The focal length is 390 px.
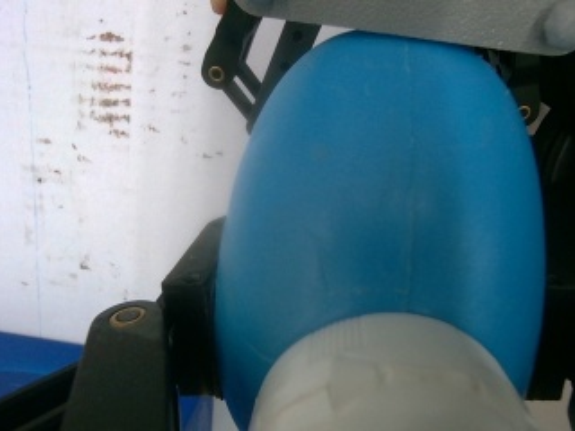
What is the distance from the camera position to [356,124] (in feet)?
0.235

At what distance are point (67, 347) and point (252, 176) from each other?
0.411 metres

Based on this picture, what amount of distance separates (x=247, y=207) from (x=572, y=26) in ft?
0.232

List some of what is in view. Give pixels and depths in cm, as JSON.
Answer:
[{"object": "white cap", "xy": [385, 381], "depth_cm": 5.1}]

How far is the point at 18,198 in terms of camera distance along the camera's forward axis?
0.380m

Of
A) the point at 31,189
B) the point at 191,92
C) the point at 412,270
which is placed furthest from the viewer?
the point at 31,189

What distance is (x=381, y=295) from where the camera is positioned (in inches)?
2.61

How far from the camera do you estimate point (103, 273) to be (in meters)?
0.381

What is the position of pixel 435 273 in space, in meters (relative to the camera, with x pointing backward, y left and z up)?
(-0.065, -0.026, -0.010)

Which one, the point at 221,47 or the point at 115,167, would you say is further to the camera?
the point at 115,167

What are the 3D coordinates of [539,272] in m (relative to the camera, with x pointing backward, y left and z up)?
(-0.071, -0.049, -0.011)

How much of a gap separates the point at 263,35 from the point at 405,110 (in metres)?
0.268

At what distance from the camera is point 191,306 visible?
8.0cm

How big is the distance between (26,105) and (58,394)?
364 millimetres

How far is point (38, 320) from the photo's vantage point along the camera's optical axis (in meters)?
0.412

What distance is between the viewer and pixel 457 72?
73 mm

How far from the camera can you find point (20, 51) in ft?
1.127

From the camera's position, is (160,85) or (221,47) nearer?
(221,47)
